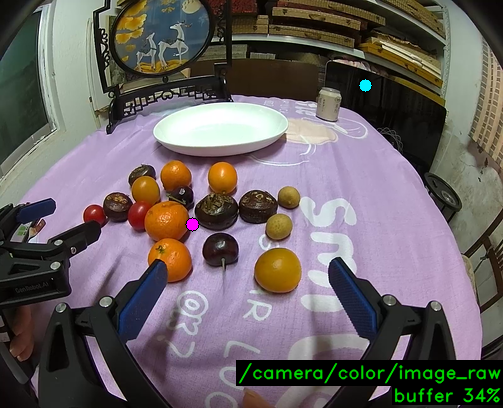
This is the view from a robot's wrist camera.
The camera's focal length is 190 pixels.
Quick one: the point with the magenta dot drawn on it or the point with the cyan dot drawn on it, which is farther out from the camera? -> Ranking the point with the cyan dot drawn on it and the point with the magenta dot drawn on it by depth, the farther comes out as the point with the cyan dot drawn on it.
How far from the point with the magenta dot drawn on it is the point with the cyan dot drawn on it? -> The straight-line distance between the point with the cyan dot drawn on it and the point with the magenta dot drawn on it is 3044 millimetres.
